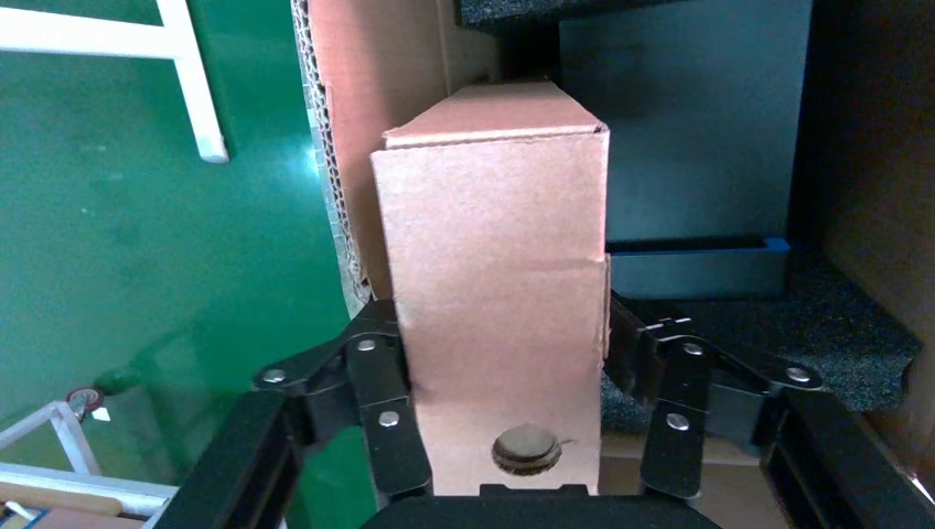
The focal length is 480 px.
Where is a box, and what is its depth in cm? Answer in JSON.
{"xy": [492, 170], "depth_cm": 11.0}
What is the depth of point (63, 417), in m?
1.42
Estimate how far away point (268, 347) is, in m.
1.35
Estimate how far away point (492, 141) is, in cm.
10.8
